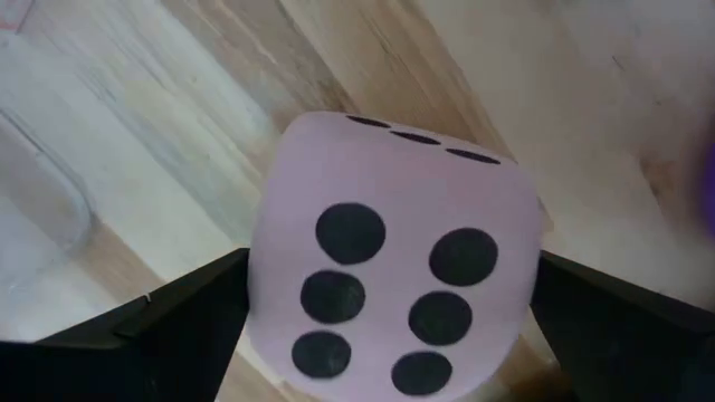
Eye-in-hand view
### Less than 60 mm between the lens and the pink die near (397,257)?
No.

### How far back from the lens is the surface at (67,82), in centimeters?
About 14.7 cm.

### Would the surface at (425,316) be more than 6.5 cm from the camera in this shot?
Yes.

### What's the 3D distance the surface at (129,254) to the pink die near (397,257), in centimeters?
About 14.8 cm.

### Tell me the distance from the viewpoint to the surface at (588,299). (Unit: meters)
About 0.080 m.

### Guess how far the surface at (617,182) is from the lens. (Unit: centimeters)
About 16.3 cm.

